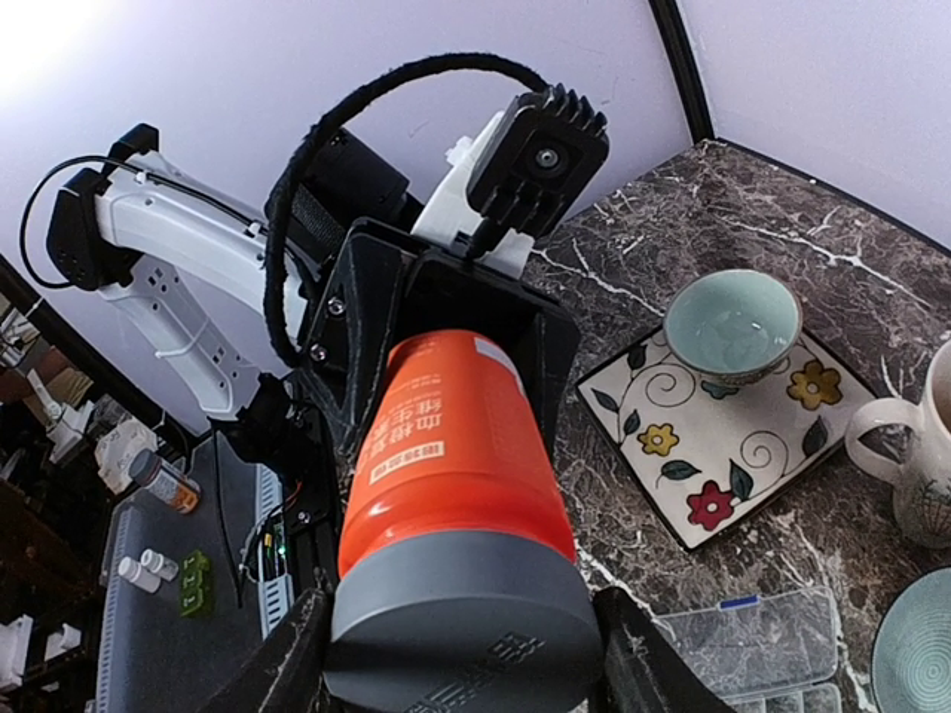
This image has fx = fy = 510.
Query: If someone named the wrong side of the grey round cap at pixel (453, 620) for the flowered tile at pixel (711, 449) from the camera's view, which side would the error say: left or right?
Result: left
Query: Cutting the photo along a vertical line between the flowered tile at pixel (711, 449) and the grey round cap at pixel (453, 620), which half, right or left, would the flowered tile at pixel (711, 449) end up in?
Result: right
Query: In 'the grey round cap at pixel (453, 620) is ___ the camera than the flowered tile at pixel (711, 449)', which phrase, closer to or farther from, would make the sentence wrong?
Result: farther from
